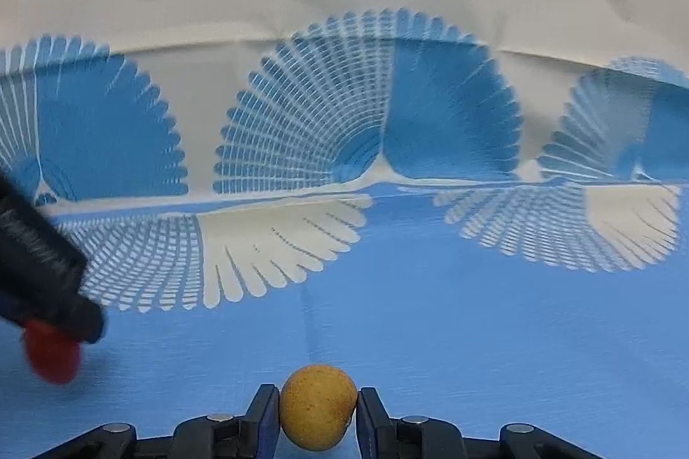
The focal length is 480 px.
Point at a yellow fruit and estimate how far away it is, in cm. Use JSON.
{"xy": [319, 414], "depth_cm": 12.8}
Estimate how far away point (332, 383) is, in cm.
13.3
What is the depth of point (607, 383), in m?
0.209
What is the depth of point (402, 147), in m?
0.382
